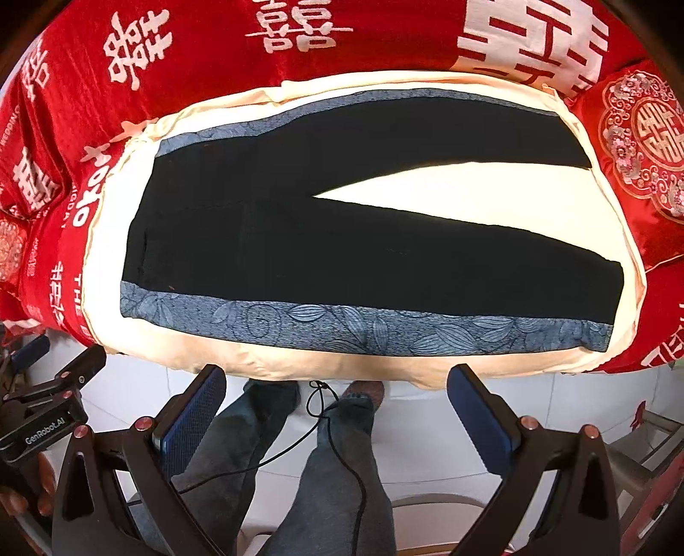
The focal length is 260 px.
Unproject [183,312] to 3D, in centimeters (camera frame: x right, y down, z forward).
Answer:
(-23.3, 3.4, 35.6)

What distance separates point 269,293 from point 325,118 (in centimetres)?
29.2

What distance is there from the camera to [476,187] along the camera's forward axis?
30.2cm

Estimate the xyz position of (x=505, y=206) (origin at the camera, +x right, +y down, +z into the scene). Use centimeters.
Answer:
(23.2, -11.5, 29.1)

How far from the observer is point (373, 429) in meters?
0.80

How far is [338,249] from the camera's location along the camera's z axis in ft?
1.04

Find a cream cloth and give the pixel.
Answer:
[107, 240]

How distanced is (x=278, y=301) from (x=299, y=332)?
1.90 inches

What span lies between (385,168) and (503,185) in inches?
6.83

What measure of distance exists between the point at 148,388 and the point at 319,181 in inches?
48.71

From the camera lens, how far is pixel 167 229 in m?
0.37

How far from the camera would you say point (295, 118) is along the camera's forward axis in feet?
1.25

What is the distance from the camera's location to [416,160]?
1.045ft

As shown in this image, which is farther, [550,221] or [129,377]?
[129,377]

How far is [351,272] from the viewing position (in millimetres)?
313

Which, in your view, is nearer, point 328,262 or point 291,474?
point 328,262

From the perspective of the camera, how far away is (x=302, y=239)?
0.33 meters

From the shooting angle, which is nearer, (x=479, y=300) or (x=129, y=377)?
(x=479, y=300)
